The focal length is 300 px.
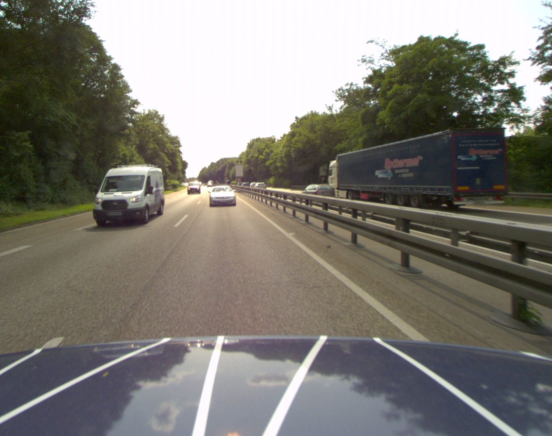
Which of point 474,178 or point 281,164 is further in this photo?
point 281,164

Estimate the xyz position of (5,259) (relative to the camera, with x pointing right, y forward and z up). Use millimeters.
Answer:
(-6574, 6431, -1058)

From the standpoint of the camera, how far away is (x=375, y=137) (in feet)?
110

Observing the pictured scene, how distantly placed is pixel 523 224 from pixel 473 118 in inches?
830

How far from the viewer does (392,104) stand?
27649 millimetres

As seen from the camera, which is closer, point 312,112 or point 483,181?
point 483,181

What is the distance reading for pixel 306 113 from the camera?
2562 inches

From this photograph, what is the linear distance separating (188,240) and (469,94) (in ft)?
99.3

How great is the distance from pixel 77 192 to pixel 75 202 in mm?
2507

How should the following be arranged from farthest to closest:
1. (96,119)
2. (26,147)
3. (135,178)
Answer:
(96,119), (26,147), (135,178)

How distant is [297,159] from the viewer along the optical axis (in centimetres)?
5639

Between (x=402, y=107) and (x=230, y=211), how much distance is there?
64.1ft

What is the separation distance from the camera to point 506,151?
14.3 m

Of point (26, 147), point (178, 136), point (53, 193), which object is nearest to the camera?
point (26, 147)

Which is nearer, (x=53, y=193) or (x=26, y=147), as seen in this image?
(x=26, y=147)

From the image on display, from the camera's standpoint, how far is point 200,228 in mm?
11096

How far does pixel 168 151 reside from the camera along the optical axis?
63558mm

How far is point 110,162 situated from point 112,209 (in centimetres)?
2516

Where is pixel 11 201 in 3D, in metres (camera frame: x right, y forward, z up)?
(-15.52, 15.25, 0.84)

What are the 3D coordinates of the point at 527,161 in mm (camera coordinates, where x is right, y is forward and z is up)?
(10049, 14487, 2443)

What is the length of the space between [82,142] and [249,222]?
971 inches

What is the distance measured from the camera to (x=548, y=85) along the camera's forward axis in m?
20.7

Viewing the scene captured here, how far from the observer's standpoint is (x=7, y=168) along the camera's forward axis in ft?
49.8
